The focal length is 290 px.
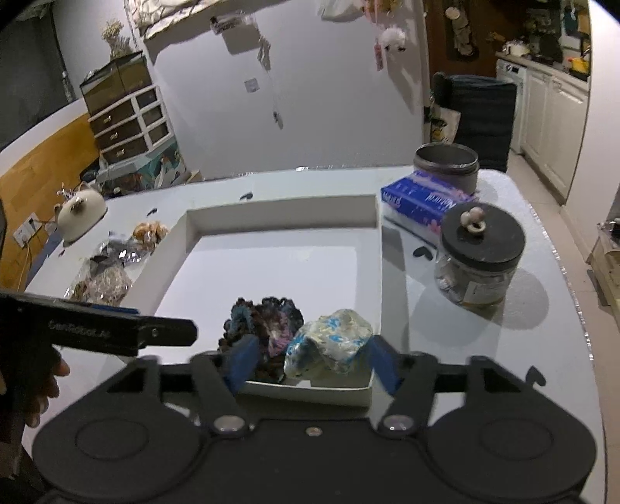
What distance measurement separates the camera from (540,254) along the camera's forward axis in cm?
31.5

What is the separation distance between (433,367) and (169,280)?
1.388 feet

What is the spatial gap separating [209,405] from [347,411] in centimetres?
20.9

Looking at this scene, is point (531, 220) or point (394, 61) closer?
point (531, 220)

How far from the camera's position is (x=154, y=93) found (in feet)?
3.31

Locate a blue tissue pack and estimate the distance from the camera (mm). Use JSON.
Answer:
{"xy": [422, 197], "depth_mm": 350}

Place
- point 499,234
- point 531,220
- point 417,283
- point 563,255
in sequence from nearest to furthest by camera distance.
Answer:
point 499,234, point 417,283, point 531,220, point 563,255

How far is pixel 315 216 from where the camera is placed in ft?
1.39

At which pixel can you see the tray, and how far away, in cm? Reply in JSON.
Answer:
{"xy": [279, 211], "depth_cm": 43.1}

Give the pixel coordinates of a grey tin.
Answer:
(446, 164)

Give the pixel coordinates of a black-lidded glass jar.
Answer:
(479,256)

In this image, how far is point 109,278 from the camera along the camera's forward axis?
1.327 ft

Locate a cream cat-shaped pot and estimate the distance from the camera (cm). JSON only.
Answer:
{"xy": [81, 211], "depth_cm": 60.3}

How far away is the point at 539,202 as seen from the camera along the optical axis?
4.937 feet

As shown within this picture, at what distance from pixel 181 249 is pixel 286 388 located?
329 millimetres

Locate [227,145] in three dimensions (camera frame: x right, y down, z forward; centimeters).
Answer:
(-41.7, -58.4, 122.0)

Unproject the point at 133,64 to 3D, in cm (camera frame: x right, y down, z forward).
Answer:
(-81.4, -91.3, 83.6)

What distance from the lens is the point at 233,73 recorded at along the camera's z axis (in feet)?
3.15

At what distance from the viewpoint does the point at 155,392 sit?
0.213 ft

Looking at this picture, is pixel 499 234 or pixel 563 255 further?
pixel 563 255

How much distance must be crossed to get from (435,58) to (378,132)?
217.5cm

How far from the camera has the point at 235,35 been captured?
823mm
